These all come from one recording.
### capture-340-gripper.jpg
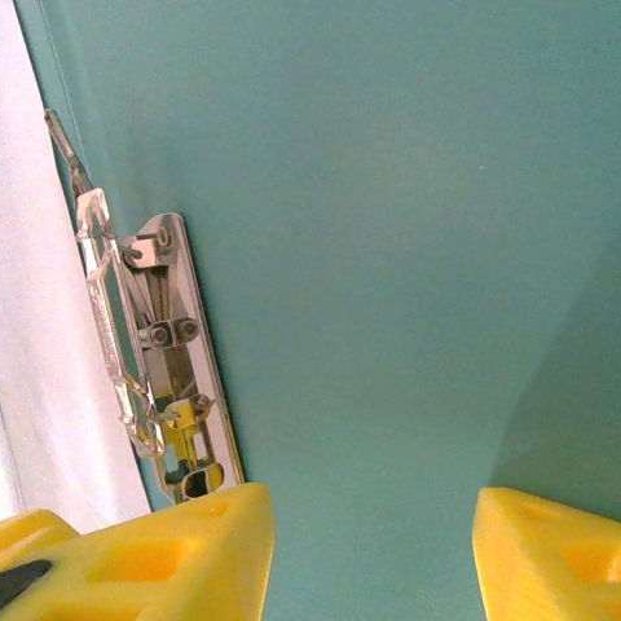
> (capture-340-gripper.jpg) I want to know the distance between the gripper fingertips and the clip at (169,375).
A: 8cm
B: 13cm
A
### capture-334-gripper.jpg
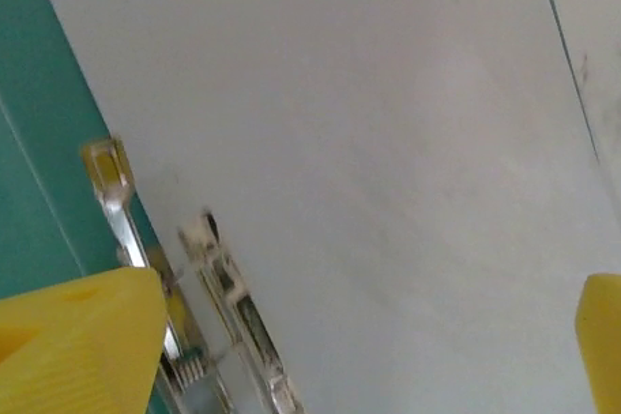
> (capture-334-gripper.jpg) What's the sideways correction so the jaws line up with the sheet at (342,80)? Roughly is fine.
left 1cm
